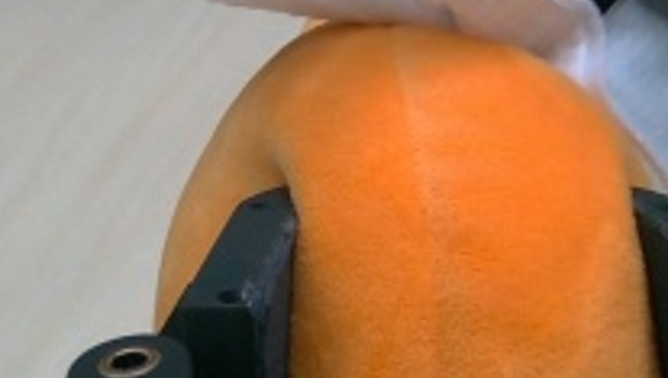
From where the picture was taken, the orange plush toy located at (463, 289) is about 80 mm away.
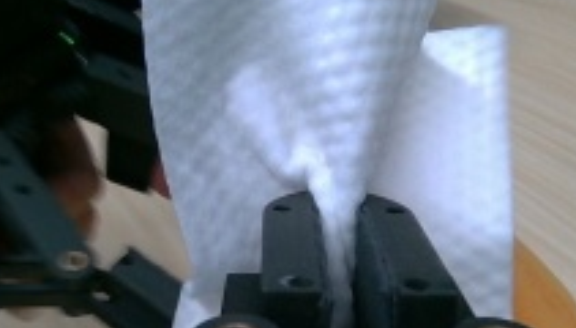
From where the picture was taken, the white embossed paper wipe located at (296, 47) is about 105 mm away.
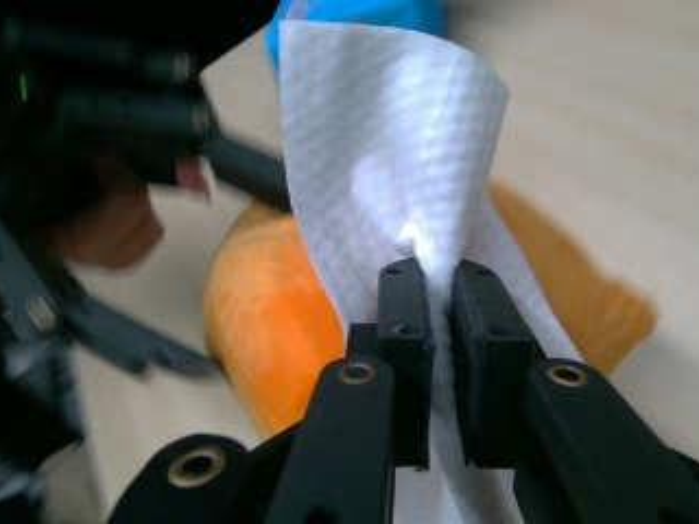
From where the picture was taken, point (501, 335) is about 75 mm away.
